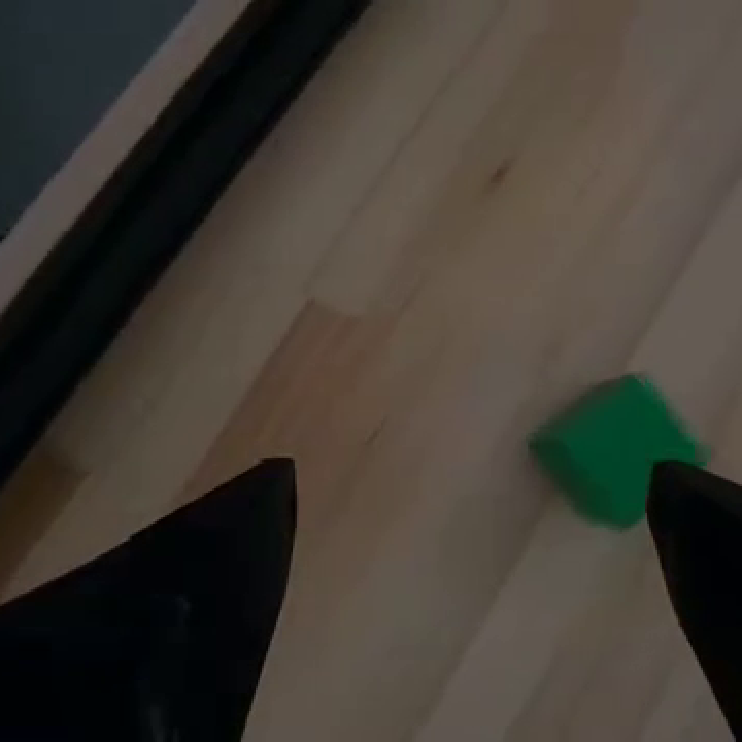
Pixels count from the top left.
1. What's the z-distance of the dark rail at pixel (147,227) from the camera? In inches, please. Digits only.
6.9
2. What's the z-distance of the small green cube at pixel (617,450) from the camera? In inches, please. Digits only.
6.6
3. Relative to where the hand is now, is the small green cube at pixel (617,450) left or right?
right
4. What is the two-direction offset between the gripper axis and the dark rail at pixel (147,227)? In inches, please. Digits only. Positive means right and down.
[-3.2, -1.3]
